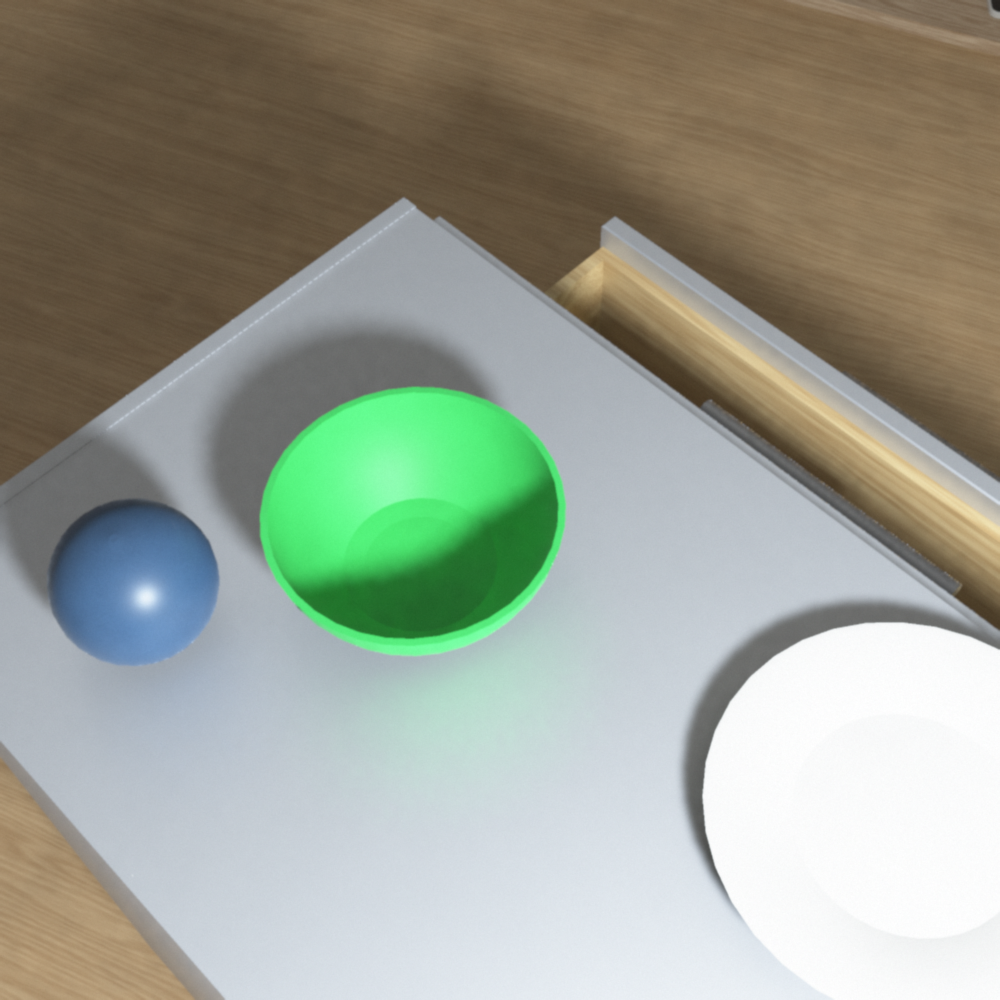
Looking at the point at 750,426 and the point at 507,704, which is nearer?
the point at 507,704

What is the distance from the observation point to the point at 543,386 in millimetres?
682

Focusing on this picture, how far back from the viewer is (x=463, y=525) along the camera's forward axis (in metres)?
0.636

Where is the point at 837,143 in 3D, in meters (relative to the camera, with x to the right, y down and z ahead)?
(0.351, -0.371, 1.519)

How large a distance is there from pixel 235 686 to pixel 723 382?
40.6cm

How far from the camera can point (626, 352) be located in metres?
0.951

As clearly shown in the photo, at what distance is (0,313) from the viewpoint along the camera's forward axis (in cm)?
141.9

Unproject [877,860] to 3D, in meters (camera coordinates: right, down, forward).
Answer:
(0.143, 0.136, 0.552)

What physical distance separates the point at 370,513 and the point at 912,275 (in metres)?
0.932

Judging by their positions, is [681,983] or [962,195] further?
[962,195]

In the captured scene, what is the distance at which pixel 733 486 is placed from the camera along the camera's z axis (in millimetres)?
649

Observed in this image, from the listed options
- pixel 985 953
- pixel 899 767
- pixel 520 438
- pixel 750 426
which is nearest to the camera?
pixel 985 953

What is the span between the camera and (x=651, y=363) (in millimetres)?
937

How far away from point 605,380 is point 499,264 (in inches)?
3.83

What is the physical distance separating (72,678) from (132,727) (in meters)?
0.036

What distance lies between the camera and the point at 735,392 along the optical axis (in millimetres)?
886

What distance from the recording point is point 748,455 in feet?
2.203
